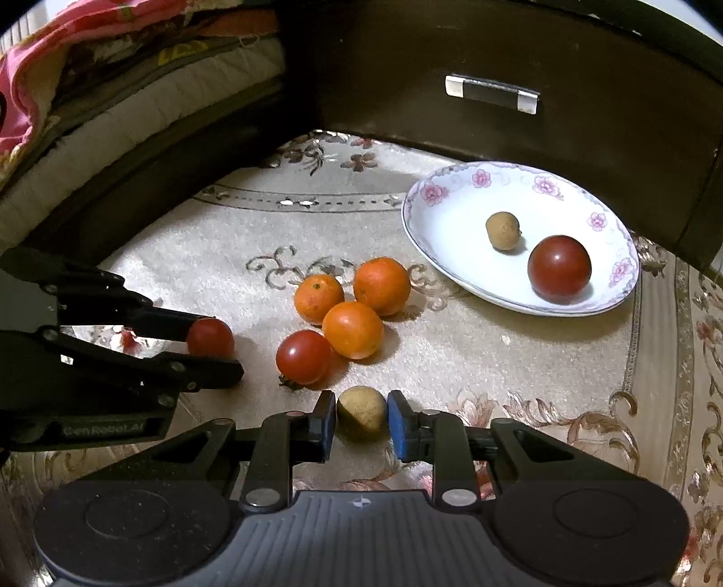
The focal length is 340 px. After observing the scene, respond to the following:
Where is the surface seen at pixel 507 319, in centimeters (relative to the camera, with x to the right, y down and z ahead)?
(9.0, 0.1, 19.5)

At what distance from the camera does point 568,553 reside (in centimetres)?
3.6

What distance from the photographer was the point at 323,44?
29.5cm

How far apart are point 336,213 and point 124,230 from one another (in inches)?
8.93

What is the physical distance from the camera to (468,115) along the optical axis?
27.8cm

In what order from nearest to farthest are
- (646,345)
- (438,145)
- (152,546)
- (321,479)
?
(152,546) < (321,479) < (646,345) < (438,145)

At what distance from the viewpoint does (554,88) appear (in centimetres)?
20.5

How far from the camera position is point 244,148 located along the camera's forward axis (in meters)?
0.36

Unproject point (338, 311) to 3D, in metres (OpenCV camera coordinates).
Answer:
(-0.014, -0.003, 0.178)

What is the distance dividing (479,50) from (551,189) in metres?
0.15

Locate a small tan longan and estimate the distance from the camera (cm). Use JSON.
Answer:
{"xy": [361, 413], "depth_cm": 13.1}

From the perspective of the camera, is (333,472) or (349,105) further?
(349,105)

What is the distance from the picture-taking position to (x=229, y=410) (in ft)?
0.56

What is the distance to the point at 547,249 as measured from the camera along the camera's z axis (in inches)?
6.95

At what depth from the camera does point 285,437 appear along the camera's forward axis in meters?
0.08

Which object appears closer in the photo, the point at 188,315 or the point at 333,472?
the point at 333,472

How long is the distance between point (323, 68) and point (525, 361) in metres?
0.39

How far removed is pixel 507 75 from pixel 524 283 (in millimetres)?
198
